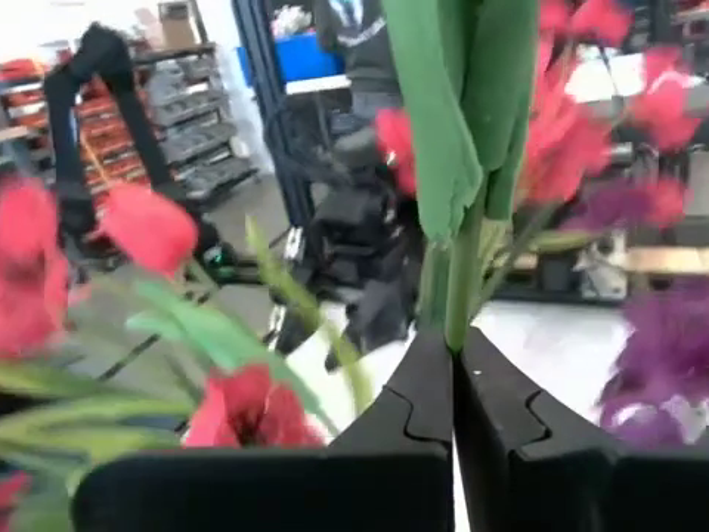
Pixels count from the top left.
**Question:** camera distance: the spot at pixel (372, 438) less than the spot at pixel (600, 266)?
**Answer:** yes

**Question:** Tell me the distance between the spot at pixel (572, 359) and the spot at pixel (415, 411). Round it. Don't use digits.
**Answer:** fifty-two centimetres

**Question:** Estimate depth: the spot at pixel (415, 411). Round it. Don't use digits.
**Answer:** seven centimetres

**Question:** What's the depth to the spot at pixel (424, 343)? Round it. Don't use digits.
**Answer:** nine centimetres

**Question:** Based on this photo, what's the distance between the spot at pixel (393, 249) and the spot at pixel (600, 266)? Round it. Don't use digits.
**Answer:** thirty-nine centimetres

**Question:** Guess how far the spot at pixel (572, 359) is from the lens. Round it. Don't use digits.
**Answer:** fifty-two centimetres

